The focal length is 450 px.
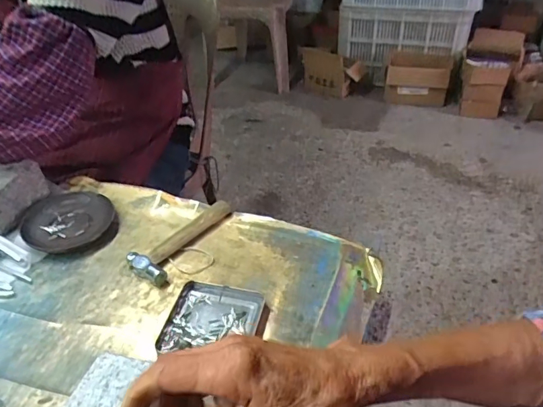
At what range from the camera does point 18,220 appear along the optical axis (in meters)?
0.642

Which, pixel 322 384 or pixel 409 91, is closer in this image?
pixel 322 384

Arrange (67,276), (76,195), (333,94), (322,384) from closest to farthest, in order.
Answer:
(322,384) < (67,276) < (76,195) < (333,94)

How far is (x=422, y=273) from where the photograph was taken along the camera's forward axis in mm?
1276

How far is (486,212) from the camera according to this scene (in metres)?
1.465

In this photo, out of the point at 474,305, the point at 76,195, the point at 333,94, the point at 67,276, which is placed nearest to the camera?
the point at 67,276

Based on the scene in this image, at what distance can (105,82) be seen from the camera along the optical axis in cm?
83.5

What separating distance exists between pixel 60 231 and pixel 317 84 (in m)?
2.075

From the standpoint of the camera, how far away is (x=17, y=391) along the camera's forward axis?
1.440 feet

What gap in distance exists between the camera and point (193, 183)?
1.165 m

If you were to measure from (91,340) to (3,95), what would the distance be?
0.381m

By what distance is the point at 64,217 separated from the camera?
0.648 m

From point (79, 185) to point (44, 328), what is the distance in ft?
0.936

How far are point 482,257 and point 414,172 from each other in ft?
1.556

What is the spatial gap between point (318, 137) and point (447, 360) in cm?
182.1

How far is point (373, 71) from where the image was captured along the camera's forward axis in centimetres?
246.6

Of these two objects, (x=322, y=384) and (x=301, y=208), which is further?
(x=301, y=208)

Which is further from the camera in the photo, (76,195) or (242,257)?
(76,195)

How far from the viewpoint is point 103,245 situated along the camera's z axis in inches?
24.00

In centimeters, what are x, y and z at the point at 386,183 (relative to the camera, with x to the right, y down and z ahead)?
(41.5, -7.1, 163.7)

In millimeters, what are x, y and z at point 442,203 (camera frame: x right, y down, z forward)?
(573, -1, 1522)

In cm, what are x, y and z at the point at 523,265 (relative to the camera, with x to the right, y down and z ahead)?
(70.5, 17.4, 127.5)

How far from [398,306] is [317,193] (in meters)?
0.559
